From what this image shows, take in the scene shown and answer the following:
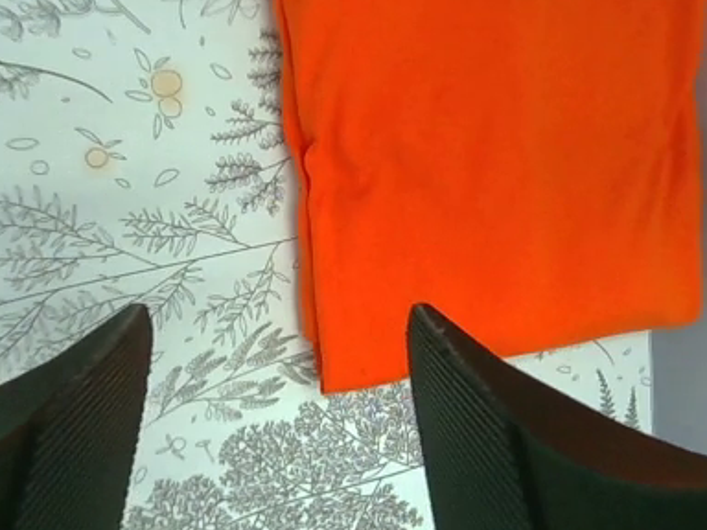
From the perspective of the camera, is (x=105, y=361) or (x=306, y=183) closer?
(x=105, y=361)

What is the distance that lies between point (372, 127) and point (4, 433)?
24.5 centimetres

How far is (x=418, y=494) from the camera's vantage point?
0.365 metres

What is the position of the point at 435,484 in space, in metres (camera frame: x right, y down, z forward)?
(0.014, 0.037, 0.126)

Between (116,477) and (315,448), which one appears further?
(315,448)

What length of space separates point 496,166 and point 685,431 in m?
0.223

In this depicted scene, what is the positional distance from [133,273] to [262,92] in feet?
0.312

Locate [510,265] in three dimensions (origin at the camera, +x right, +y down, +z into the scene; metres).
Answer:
(0.071, 0.000, 0.341)

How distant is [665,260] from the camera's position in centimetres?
38.8

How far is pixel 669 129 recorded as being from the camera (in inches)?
15.16

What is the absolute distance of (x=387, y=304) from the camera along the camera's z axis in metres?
0.319

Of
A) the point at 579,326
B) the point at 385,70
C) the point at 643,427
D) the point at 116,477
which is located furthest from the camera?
the point at 643,427

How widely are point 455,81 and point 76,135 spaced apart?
163 millimetres

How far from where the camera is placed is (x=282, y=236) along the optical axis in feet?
1.051

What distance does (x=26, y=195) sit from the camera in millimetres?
271

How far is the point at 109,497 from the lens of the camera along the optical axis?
113 millimetres

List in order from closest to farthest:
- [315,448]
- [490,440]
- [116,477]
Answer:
[490,440]
[116,477]
[315,448]

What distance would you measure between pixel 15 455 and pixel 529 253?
296 millimetres

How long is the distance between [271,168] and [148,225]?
0.195 feet

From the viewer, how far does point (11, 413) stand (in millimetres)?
86

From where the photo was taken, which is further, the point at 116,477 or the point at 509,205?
the point at 509,205

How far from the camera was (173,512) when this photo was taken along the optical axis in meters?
0.311

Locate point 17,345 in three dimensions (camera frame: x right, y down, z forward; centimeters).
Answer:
(-13.3, 3.2, 27.6)
